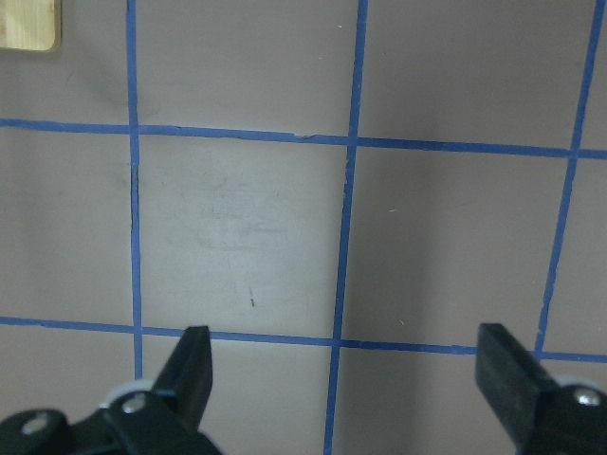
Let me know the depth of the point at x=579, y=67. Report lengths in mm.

approximately 467mm

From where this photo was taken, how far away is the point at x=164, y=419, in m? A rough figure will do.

approximately 0.09m

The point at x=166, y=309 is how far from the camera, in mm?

approximately 517mm

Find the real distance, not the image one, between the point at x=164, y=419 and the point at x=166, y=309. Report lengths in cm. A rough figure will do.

approximately 45cm

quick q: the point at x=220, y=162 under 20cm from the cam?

nope

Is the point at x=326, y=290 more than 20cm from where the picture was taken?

yep

